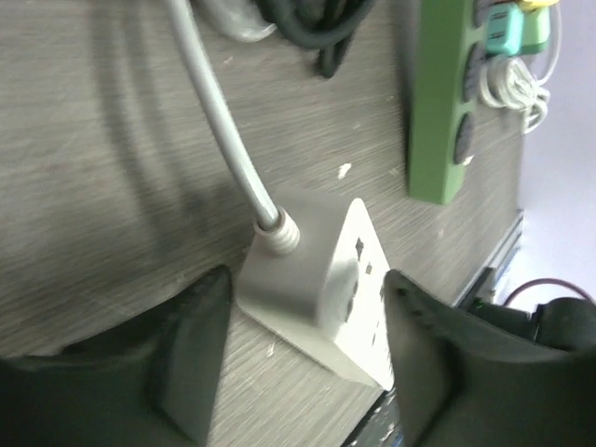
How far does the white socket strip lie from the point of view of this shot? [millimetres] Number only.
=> 136
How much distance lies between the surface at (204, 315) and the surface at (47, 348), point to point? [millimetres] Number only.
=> 52
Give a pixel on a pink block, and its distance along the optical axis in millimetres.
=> No pink block in this image.
